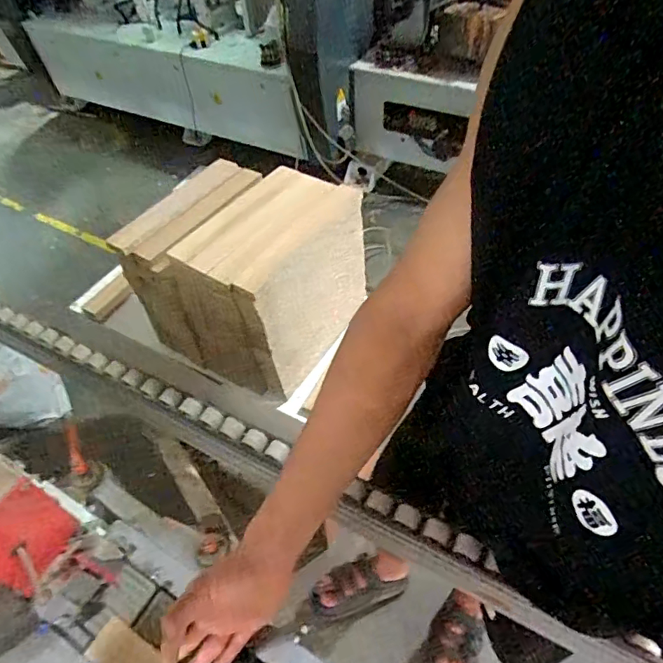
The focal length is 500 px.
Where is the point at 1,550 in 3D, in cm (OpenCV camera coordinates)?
(-31.0, 20.6, 47.1)

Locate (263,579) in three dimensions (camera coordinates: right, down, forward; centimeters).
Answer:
(-6.9, 25.1, 50.7)

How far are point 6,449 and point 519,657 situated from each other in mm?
1746

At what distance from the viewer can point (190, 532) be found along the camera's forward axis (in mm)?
833

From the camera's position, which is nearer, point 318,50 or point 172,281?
point 172,281

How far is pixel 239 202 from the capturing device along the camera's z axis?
902mm

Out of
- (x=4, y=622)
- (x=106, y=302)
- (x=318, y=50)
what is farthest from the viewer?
(x=318, y=50)

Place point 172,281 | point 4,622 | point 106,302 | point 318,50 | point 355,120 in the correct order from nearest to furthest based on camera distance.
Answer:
point 4,622 → point 172,281 → point 106,302 → point 318,50 → point 355,120

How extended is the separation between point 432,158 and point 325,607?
76.55 inches

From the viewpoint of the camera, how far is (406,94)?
7.334 feet

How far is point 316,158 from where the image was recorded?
2438 millimetres

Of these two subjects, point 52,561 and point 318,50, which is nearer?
point 52,561

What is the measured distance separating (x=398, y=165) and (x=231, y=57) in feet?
3.08

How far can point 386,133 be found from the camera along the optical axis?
2.41 meters

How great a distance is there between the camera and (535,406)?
420 mm

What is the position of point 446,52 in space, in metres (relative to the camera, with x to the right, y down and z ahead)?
(0.488, -1.187, 2.135)

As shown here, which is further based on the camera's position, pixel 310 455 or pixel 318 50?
pixel 318 50

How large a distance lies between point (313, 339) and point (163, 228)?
13.46 inches

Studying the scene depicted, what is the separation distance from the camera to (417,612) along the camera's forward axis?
55.02 inches

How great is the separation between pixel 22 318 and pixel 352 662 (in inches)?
46.50

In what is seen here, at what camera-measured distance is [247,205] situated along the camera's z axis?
2.928 ft

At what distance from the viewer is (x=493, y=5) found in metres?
2.00

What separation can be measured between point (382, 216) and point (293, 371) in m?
1.75
